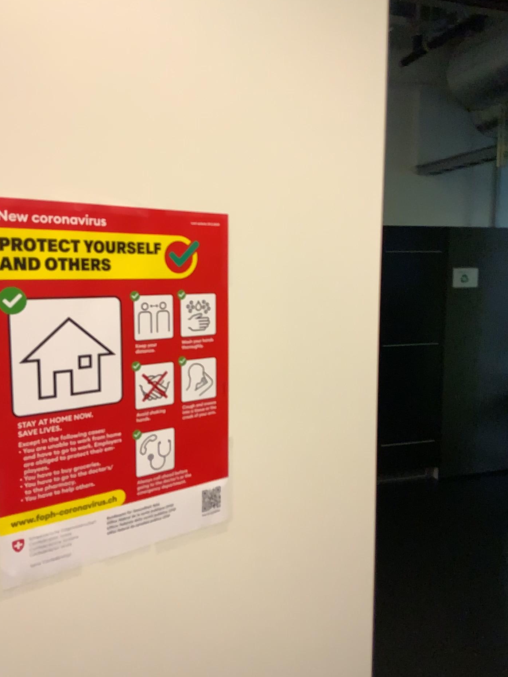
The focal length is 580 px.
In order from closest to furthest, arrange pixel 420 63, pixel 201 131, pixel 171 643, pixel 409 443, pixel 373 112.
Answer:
pixel 201 131, pixel 171 643, pixel 373 112, pixel 420 63, pixel 409 443

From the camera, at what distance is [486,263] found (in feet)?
14.1

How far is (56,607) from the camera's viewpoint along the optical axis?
67 cm

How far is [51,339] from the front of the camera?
636 mm

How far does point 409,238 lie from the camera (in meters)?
4.11

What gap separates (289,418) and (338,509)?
0.19m

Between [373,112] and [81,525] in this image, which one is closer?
[81,525]

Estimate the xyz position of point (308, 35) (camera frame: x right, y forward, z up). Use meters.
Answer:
(0.08, 0.80, 0.42)

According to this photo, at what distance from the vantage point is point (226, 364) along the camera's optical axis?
2.55 ft

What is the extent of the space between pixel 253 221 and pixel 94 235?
0.23 metres

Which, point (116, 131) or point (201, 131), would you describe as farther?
point (201, 131)

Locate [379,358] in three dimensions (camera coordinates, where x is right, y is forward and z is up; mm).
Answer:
(915, 4225, -147)

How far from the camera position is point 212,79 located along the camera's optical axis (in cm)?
72

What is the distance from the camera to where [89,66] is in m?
0.63

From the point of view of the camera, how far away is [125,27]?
644mm

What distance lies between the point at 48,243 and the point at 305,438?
0.47m

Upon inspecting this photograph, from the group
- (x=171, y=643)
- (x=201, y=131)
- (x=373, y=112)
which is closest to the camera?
(x=201, y=131)

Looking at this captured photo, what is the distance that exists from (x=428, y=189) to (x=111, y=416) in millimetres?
4566

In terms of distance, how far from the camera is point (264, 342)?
81cm

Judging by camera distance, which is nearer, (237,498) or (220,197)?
(220,197)

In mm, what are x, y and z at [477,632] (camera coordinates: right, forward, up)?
(967, 2528, -1268)

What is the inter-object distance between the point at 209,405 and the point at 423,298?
366 cm

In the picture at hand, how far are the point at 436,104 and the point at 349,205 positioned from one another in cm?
438
